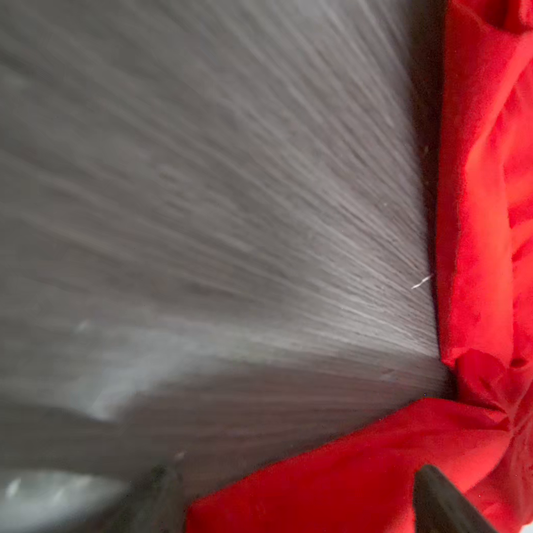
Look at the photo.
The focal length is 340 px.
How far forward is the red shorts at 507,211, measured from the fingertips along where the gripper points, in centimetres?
7.6

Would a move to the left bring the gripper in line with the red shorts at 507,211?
no

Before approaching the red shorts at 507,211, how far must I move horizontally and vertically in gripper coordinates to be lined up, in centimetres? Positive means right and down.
(9.0, -5.4)

